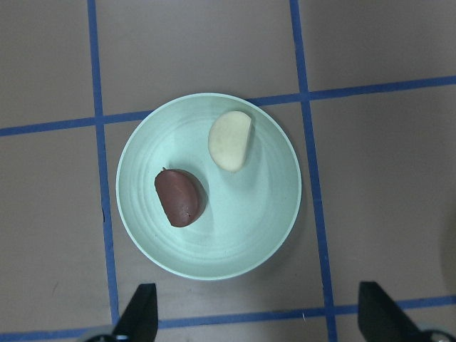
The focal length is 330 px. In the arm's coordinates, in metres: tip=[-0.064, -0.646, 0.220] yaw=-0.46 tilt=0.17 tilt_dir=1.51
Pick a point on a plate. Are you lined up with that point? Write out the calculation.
Plate: pixel (247, 219)
Spot straight below the gripper: (253, 233)
Gap right in the picture ≈ -0.007 m
Gap up in the picture ≈ 0.016 m
Picture right, in the arm's axes = (cos(yaw), sin(yaw)) = (cos(-0.46), sin(-0.46)) = (0.896, -0.444)
Picture up, in the arm's axes = (-sin(yaw), cos(yaw)) = (0.444, 0.896)
Move = gap right × picture right + gap up × picture up = -0.007 × (0.896, -0.444) + 0.016 × (0.444, 0.896) = (0.001, 0.017) m
New position = tip + move = (-0.064, -0.646) + (0.001, 0.017) = (-0.063, -0.629) m
Length of the move = √(0.001² + 0.017²) = 0.017 m
Lined up (within 0.02 m)? 0.017 < 0.02, so yes
